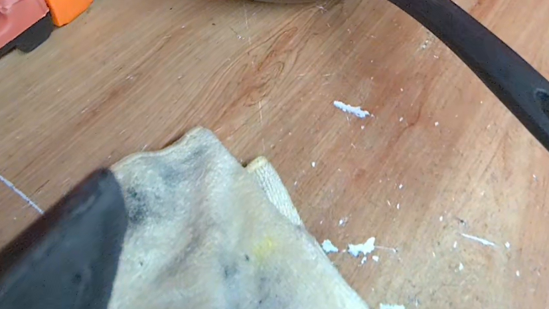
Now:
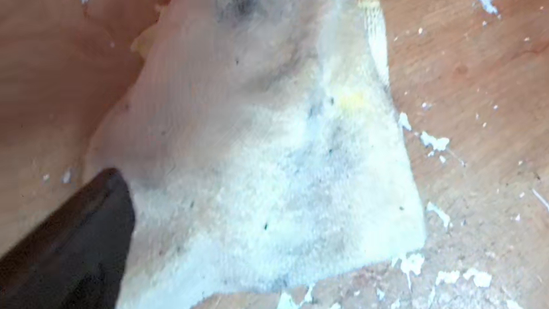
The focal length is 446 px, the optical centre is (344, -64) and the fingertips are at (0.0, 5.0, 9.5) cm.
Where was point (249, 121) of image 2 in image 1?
out of view
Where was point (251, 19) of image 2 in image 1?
[145, 224]
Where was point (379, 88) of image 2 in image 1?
[287, 225]
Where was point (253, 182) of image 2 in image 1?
out of view
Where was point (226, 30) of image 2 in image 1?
[124, 244]
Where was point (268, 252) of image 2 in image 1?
out of view
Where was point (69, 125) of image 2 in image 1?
out of view
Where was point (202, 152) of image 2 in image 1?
out of view
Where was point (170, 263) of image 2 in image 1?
out of view
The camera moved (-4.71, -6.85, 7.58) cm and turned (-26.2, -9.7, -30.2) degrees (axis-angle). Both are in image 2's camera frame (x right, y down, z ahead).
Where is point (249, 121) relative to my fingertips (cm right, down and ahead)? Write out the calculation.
Same point in image 1: out of view, so can't triangulate
Depth ≈ 18.8 cm
Right of the camera ≈ -4.0 cm
Down from the camera ≈ 7.3 cm
Offset = (right, down, depth) - fingertips = (-4.0, 7.3, 18.8) - (0.0, 5.0, 9.5) = (-4.0, 2.3, 9.3) cm
Would the fingertips close on that exact spot? no
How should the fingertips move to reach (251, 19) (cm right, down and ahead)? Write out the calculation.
Same point in image 1: (145, 224)
Lens distortion: small, but non-square pixels can throw off triangulation
Depth ≈ 20.2 cm
Right of the camera ≈ -4.2 cm
Down from the camera ≈ 3.5 cm
Offset = (right, down, depth) - fingertips = (-4.2, 3.5, 20.2) - (0.0, 5.0, 9.5) = (-4.2, -1.5, 10.7) cm
Would the fingertips close on that exact spot? no
